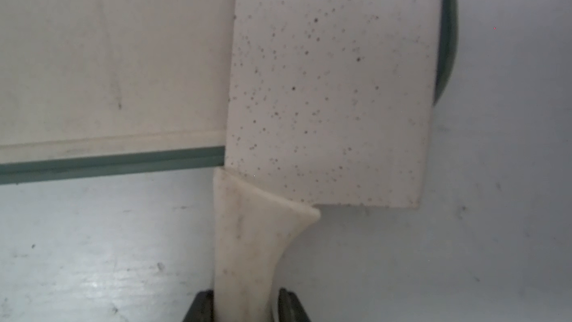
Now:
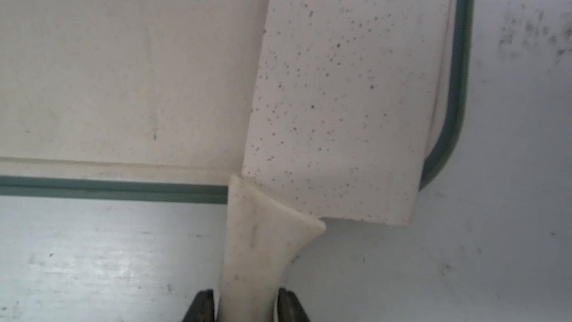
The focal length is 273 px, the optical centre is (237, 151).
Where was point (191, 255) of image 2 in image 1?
[177, 229]
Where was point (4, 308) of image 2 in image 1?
out of view
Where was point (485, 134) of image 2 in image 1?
[487, 54]
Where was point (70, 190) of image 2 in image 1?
[43, 176]
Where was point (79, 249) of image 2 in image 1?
[60, 236]
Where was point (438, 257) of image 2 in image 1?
[450, 198]
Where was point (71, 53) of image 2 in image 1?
[23, 30]
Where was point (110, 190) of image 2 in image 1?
[84, 171]
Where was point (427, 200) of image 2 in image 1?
[429, 137]
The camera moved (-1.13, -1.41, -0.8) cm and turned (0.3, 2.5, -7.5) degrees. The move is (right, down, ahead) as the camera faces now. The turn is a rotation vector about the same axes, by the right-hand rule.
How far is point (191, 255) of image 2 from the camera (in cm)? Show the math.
In image 1: (177, 229)
Lens distortion: small, but non-square pixels can throw off triangulation
Estimated depth ≈ 10.6 cm
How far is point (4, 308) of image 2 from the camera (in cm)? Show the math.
In image 1: out of view, so can't triangulate
Estimated depth ≈ 10.2 cm
